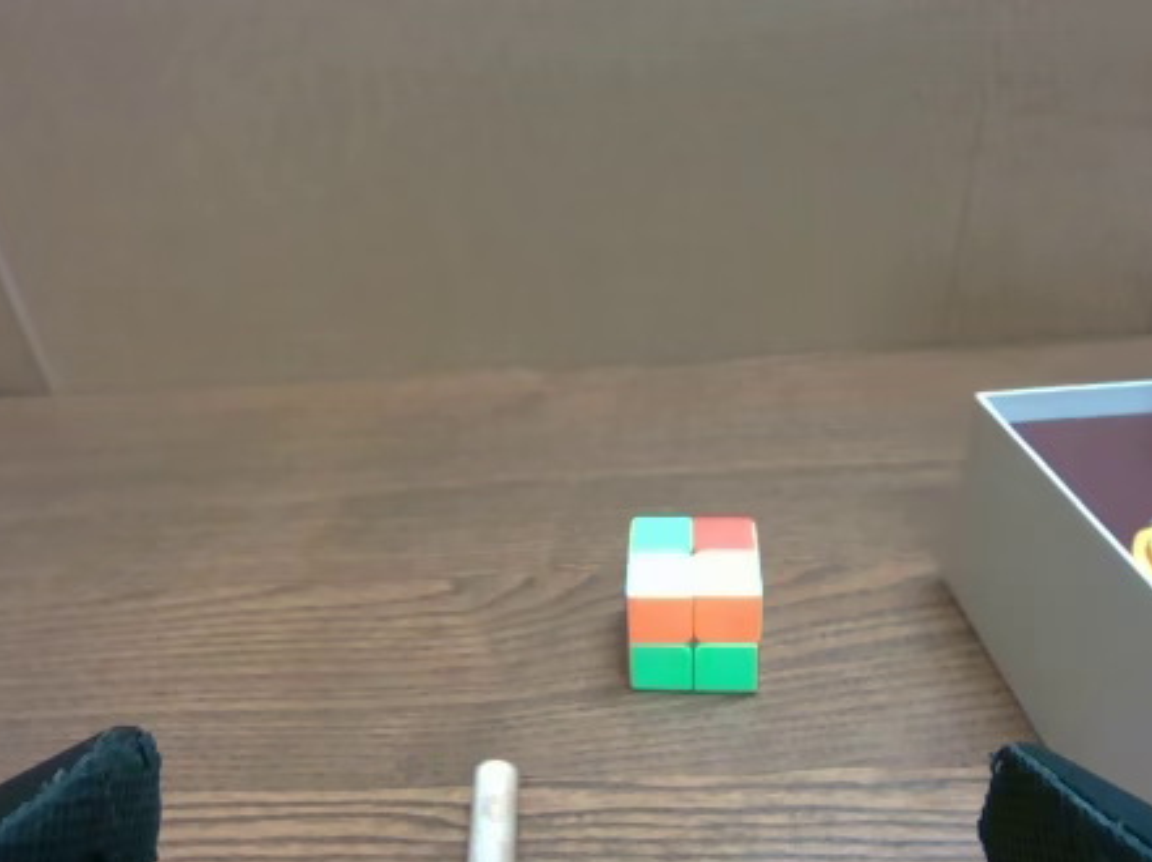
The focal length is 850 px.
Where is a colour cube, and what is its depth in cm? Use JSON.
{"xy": [693, 557], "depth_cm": 32.0}
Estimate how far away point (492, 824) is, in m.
0.262
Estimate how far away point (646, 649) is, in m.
0.320
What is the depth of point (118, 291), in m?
0.584
